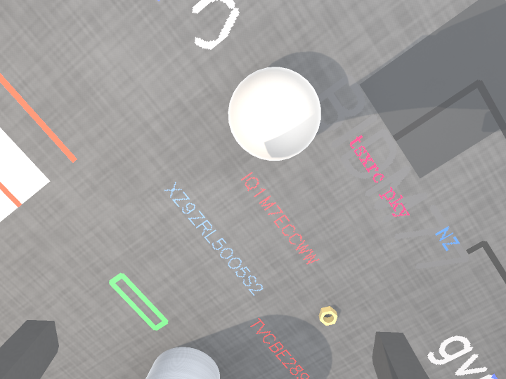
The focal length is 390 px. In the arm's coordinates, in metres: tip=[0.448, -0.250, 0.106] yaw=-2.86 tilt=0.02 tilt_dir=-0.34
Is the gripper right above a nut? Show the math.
Nut: pixel (327, 319)
Where the gripper would land: (246, 177)
Error right in the picture ≈ 0.051 m
Error up in the picture ≈ -0.089 m
Picture right, in the arm's axes = (cos(yaw), sin(yaw)) = (cos(-2.86), sin(-2.86)) = (-0.961, -0.278)
Picture up, in the arm's axes = (-sin(yaw), cos(yaw)) = (0.278, -0.961)
Move = error right * picture right + error up * picture up = 0.051 * (-0.961, -0.278) + (-0.089) * (0.278, -0.961) = (-0.074, 0.071) m
New position = tip + move = (0.448, -0.250) + (-0.074, 0.071) = (0.374, -0.179) m
Distance to move = sqrt((-0.074)^2 + 0.071^2) = 0.103 m
Lined up (within 0.02 m)? 0.103 >= 0.02, so no
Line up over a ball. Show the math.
Ball: pixel (274, 114)
Where the gripper would land: (246, 177)
Error right in the picture ≈ 0.014 m
Error up in the picture ≈ 0.042 m
Picture right, in the arm's axes = (cos(yaw), sin(yaw)) = (cos(-2.86), sin(-2.86)) = (-0.961, -0.278)
Picture up, in the arm's axes = (-sin(yaw), cos(yaw)) = (0.278, -0.961)
Move = error right * picture right + error up * picture up = 0.014 * (-0.961, -0.278) + 0.042 * (0.278, -0.961) = (-0.002, -0.044) m
New position = tip + move = (0.448, -0.250) + (-0.002, -0.044) = (0.446, -0.294) m
Distance to move = sqrt((-0.002)^2 + (-0.044)^2) = 0.044 m
Lined up to begin with (within 0.02 m)? 0.044 >= 0.02, so no
